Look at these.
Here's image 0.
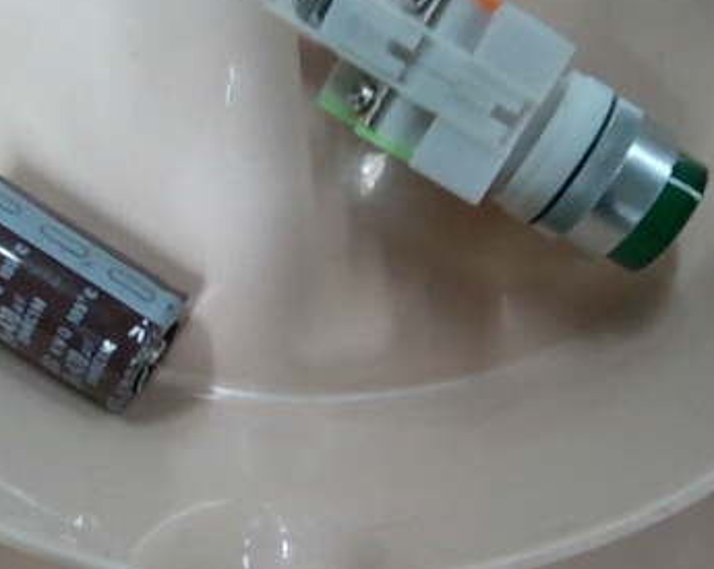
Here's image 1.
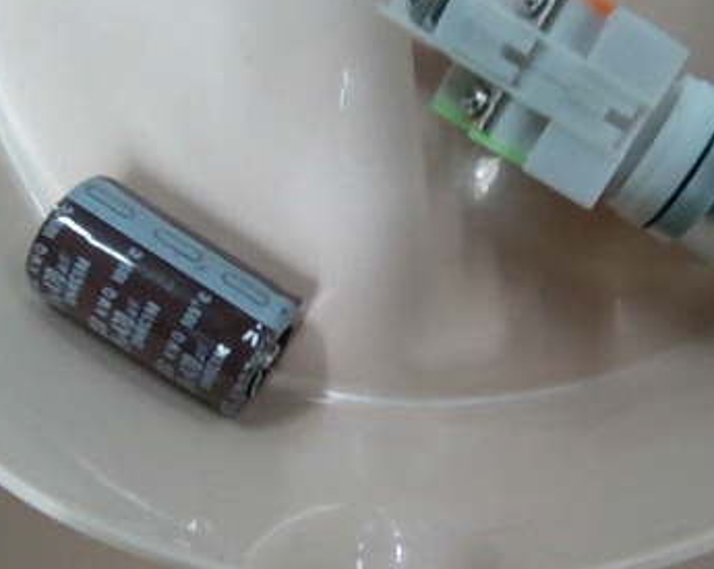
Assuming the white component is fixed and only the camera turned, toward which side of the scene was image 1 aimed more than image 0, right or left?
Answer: Left
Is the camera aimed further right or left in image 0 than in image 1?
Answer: Right
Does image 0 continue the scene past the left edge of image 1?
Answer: No
